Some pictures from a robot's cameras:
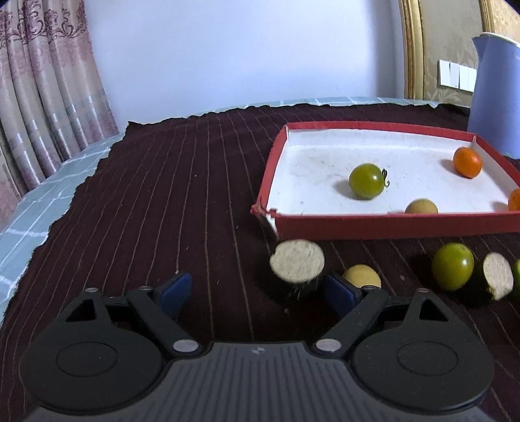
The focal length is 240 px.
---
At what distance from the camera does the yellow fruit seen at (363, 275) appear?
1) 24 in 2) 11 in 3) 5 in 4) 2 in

3

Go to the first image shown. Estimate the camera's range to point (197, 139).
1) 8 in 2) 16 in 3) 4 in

2

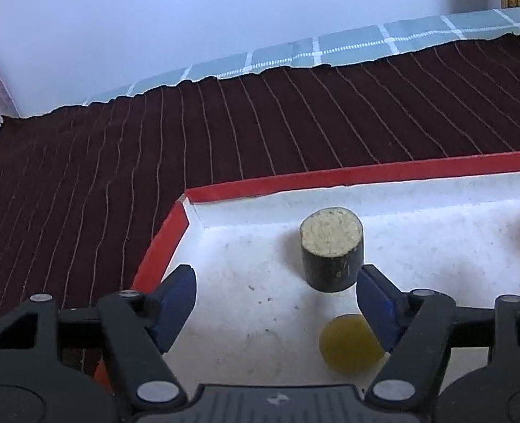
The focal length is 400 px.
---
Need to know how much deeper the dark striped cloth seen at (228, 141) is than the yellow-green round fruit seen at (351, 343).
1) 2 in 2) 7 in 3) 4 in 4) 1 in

2

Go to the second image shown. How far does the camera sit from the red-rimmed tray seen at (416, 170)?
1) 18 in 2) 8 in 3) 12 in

2

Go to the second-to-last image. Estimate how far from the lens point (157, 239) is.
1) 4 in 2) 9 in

2

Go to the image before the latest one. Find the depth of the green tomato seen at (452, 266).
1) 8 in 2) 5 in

2

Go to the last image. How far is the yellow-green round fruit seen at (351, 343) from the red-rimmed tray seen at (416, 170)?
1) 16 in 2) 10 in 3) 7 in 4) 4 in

4

